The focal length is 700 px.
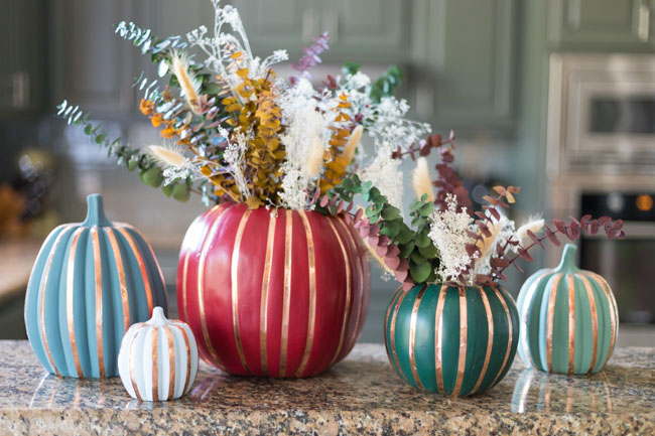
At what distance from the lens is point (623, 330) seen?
8.78 ft

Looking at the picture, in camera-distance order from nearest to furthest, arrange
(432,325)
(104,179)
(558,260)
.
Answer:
(432,325) → (558,260) → (104,179)

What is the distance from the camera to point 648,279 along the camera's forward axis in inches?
106

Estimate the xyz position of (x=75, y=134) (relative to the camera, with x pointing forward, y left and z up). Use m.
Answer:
(3.31, 1.19, 0.40)

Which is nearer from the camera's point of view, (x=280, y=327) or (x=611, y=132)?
(x=280, y=327)

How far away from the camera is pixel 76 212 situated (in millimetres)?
3354

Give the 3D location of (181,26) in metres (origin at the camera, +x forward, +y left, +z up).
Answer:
(2.95, 0.61, 0.81)

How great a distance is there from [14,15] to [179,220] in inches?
45.8

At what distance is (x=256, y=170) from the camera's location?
81 centimetres

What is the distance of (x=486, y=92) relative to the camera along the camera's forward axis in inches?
116

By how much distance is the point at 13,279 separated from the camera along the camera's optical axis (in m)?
2.11

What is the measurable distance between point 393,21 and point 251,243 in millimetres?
2345

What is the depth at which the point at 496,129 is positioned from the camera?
2.99 meters

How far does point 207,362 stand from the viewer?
0.86 m

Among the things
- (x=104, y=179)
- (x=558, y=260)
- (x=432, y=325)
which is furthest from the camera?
(x=104, y=179)

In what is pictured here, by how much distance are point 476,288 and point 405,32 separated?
2.36 m

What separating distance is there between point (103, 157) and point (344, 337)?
278 cm

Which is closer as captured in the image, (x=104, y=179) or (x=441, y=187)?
(x=441, y=187)

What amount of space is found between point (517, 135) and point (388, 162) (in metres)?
2.40

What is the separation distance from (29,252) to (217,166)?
6.67 ft

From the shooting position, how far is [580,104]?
8.86 ft

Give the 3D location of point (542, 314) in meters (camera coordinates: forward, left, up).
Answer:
(0.83, -0.26, -0.11)

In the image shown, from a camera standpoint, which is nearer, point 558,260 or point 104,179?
point 558,260
